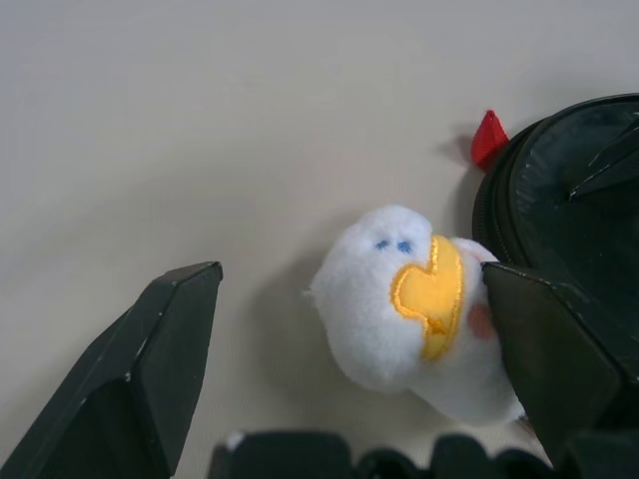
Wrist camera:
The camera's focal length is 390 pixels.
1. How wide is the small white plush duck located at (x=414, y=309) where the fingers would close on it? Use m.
0.042 m
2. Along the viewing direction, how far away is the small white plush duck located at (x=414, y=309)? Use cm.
9.6 cm
